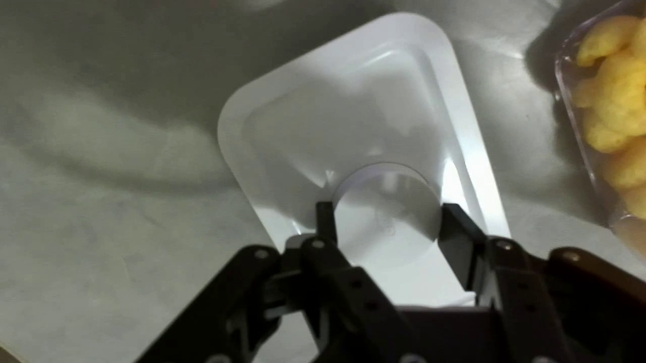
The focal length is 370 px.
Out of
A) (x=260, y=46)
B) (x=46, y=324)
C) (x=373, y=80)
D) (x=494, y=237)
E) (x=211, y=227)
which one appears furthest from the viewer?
(x=46, y=324)

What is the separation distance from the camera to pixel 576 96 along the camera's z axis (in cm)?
18.7

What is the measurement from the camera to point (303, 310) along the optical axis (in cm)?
12.3

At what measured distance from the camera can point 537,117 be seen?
0.690ft

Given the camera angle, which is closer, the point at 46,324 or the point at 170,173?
the point at 170,173

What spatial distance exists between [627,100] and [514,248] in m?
0.093

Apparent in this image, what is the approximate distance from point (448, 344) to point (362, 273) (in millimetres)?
27

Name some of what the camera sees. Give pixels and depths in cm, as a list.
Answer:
- white lid (348, 121): 16.0 cm

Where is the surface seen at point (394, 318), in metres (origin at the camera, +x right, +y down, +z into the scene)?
(0.016, 0.030, 0.082)

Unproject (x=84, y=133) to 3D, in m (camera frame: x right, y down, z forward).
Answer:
(-0.145, -0.030, 0.225)

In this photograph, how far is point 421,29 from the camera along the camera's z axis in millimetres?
143

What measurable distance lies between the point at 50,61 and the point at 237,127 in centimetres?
12.6

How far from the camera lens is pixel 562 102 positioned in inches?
8.07

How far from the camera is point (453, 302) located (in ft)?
0.647

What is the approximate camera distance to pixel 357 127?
6.34 inches

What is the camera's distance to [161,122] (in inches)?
8.65

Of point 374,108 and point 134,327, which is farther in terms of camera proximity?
point 134,327
